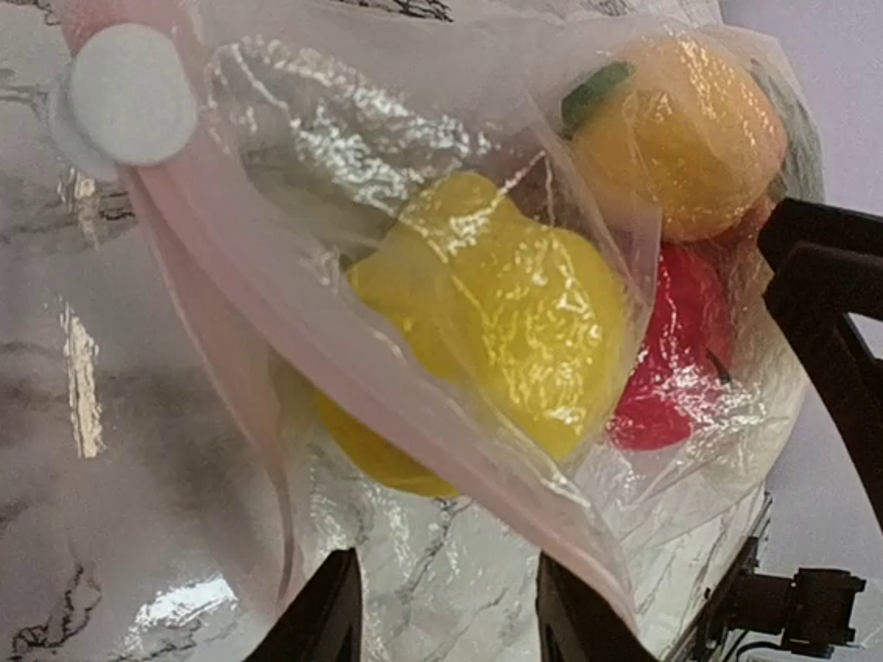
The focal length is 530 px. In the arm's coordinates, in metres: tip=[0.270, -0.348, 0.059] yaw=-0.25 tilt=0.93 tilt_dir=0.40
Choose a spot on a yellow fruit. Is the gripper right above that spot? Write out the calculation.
Yellow fruit: pixel (505, 302)
Spot straight below the gripper: (309, 514)
Gap right in the image ≈ 0.011 m
Gap up in the image ≈ 0.052 m
Image right, in the arm's axes = (cos(yaw), sin(yaw)) = (cos(-0.25), sin(-0.25)) = (0.969, -0.247)
Image up, in the arm's axes = (-sin(yaw), cos(yaw)) = (0.247, 0.969)
Move = gap right * image right + gap up * image up = 0.011 * (0.969, -0.247) + 0.052 * (0.247, 0.969) = (0.024, 0.048) m
Goal = tip + move = (0.270, -0.348) + (0.024, 0.048) = (0.294, -0.300) m
Distance to move = sqrt(0.024^2 + 0.048^2) = 0.054 m
Lined up (within 0.02 m)? 0.054 >= 0.02, so no
